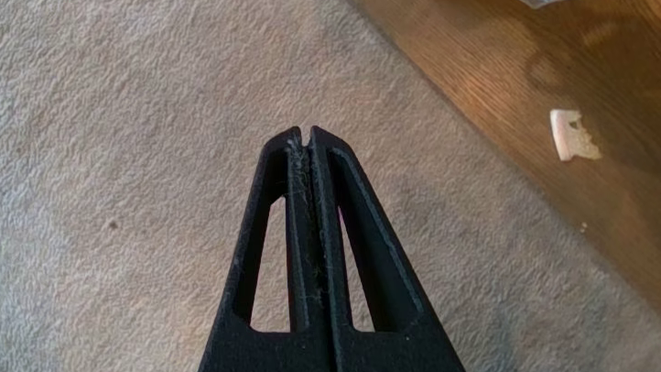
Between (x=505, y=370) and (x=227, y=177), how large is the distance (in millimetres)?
360

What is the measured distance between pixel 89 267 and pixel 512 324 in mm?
450

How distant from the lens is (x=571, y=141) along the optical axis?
2.175 feet

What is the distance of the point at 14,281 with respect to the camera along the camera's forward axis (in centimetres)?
58.7

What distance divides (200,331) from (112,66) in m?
0.289

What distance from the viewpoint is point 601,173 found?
0.670 metres

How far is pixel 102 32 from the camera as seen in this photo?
1.915 ft

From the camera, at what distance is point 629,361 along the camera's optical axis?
0.684 m

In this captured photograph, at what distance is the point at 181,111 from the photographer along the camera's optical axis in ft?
1.969

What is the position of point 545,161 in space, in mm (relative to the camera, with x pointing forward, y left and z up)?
(661, -222, 25)

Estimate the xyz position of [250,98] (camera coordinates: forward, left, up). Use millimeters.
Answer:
(609, 84, 89)

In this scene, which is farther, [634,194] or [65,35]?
[634,194]

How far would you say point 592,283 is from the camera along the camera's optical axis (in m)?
0.673

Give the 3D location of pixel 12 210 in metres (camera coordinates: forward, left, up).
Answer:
(0.582, 0.329, -0.026)

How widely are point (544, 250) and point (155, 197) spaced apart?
1.352 ft

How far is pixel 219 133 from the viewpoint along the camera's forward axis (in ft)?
1.991

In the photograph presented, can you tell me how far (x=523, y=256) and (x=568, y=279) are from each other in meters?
0.056

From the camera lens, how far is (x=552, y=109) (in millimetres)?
658

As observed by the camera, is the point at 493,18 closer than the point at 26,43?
No

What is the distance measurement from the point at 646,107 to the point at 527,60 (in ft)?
0.448
